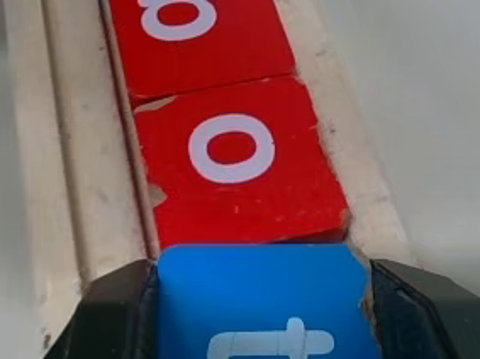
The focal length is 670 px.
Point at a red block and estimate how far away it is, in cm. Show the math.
Pixel: (197, 26)
Edge pixels: (118, 42), (275, 12)
Size in pixels = sqrt((275 - 118)^2 + (42 - 12)^2) = 160 px
True size: about 2.8 cm
Distance = focal length * true size / size in pixels = 670 * 2.8 / 160 = 11.7 cm
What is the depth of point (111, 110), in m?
0.114
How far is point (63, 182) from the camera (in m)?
0.109
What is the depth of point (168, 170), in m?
0.103
